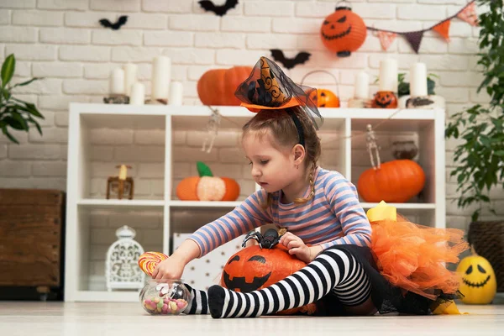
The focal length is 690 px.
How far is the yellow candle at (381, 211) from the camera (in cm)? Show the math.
Edge pixels: (366, 212), (396, 212)
Actual size: about 9.4 cm
Size in pixels = 396 - 366 = 30 px
Depth = focal length * actual size / size in pixels = 690 * 9.4 / 30 = 216.2 cm
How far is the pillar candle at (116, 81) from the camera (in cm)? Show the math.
Edge pixels: (117, 67), (117, 94)
Actual size: about 13.0 cm
Size in pixels = 94 - 67 = 27 px
Depth = focal length * actual size / size in pixels = 690 * 13.0 / 27 = 332.2 cm
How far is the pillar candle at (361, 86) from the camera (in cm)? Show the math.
Edge pixels: (361, 70), (361, 98)
Actual size: about 14.0 cm
Size in pixels = 98 - 70 = 28 px
Depth = focal length * actual size / size in pixels = 690 * 14.0 / 28 = 345.0 cm
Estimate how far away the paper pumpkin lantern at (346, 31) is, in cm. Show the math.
Edge pixels: (326, 48), (359, 15)
Actual size: about 24.3 cm
Size in pixels = sqrt((359 - 326)^2 + (48 - 15)^2) = 47 px
Depth = focal length * actual size / size in pixels = 690 * 24.3 / 47 = 356.7 cm
